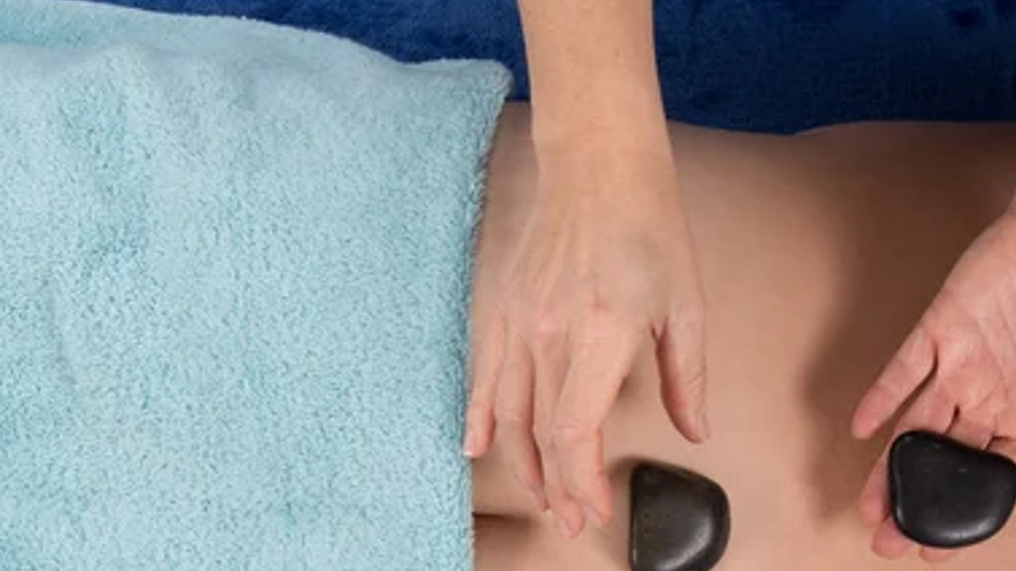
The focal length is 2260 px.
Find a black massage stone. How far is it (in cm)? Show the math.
Position in the image: (949, 491)
Endpoints: (890, 472), (1011, 510)
Size in pixels = √((1011 − 890)² + (510 − 472)²) = 127 px
Real size ≈ 5.8 cm
Distance from the camera = focal length × real size ÷ size in pixels = 2260 × 5.8 ÷ 127 = 103.2 cm
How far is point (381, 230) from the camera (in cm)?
106.9
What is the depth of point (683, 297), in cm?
99.9
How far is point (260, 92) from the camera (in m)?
1.099
